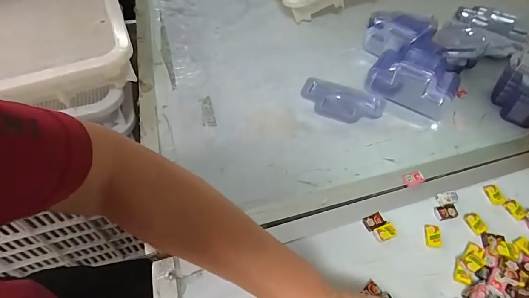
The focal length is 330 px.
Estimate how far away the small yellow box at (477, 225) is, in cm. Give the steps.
Edge pixels: (468, 213), (483, 233)
True size ≈ 3.2 cm
Size in pixels = √((483 − 468)² + (233 − 213)²) = 25 px
Depth = focal length × true size ÷ size in pixels = 330 × 3.2 ÷ 25 = 42.2 cm
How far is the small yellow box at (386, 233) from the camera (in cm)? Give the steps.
Edge pixels: (376, 237), (394, 226)
True size ≈ 2.6 cm
Size in pixels = √((394 − 376)² + (237 − 226)²) = 21 px
Depth = focal length × true size ÷ size in pixels = 330 × 2.6 ÷ 21 = 40.9 cm
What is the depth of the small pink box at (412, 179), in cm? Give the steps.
Edge pixels: (403, 182), (423, 176)
True size ≈ 2.9 cm
Size in pixels = √((423 − 403)² + (182 − 176)²) = 21 px
Depth = focal length × true size ÷ size in pixels = 330 × 2.9 ÷ 21 = 45.6 cm
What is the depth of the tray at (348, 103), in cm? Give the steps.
Edge pixels: (301, 91), (382, 114)
True size ≈ 14.2 cm
Size in pixels = √((382 − 301)² + (114 − 91)²) = 84 px
Depth = focal length × true size ÷ size in pixels = 330 × 14.2 ÷ 84 = 55.8 cm
